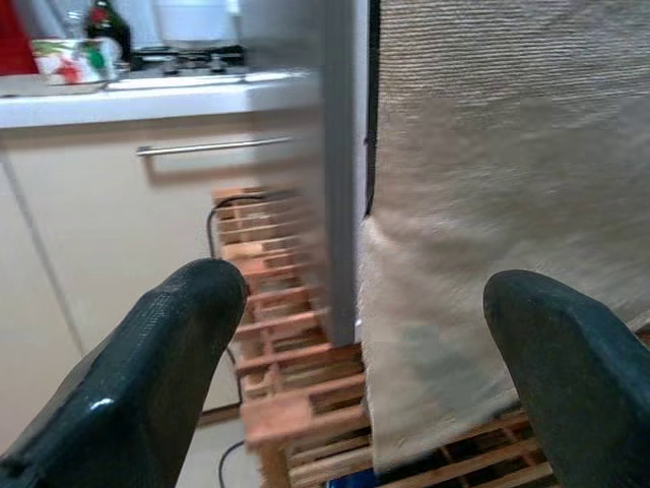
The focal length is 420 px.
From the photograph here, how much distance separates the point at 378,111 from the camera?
0.164 m

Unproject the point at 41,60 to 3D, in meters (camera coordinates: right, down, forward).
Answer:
(-0.474, -0.302, 0.679)

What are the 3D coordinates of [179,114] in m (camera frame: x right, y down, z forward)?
(-0.225, -0.195, 0.623)

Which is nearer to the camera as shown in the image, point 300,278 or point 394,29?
point 394,29

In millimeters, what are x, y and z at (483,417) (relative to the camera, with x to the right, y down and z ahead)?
(98, 110, 260)

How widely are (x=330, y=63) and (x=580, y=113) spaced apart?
0.120 metres

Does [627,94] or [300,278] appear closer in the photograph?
[627,94]

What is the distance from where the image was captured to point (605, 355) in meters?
0.065

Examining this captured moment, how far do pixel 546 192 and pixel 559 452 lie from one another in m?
0.149

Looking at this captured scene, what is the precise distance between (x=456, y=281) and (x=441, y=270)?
0.013 m

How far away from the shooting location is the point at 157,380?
0.063m

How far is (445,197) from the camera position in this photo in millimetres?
185

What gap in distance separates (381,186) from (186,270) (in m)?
0.110

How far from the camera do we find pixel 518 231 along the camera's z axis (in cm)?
20.4

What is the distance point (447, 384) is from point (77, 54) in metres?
0.765

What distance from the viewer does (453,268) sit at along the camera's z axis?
0.205 m

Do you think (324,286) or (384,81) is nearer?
(384,81)

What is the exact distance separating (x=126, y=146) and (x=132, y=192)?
7.4 centimetres

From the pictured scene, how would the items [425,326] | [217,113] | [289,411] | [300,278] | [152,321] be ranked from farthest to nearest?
[217,113] → [300,278] → [289,411] → [425,326] → [152,321]

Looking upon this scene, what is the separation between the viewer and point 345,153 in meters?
0.243

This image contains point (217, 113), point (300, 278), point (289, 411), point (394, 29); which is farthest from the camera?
point (217, 113)

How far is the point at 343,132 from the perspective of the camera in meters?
0.236

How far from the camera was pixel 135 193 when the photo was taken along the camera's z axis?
0.666 m
